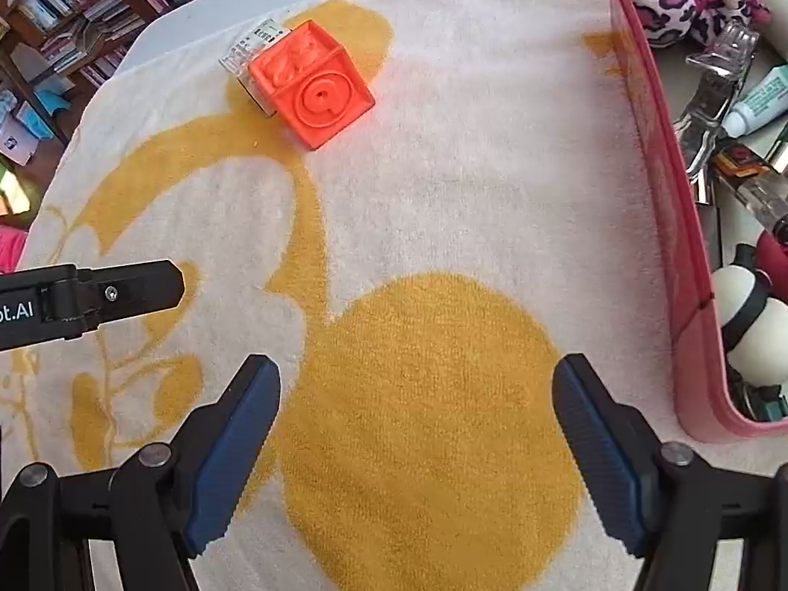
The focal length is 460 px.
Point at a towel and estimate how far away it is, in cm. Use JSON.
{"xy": [417, 542], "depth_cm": 15.8}
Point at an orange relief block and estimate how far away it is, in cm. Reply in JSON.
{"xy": [305, 73], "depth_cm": 24.2}
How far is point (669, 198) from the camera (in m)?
0.154
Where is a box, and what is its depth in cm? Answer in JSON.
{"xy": [691, 319], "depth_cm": 13.2}
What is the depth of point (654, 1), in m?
0.190
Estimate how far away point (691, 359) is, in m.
0.131
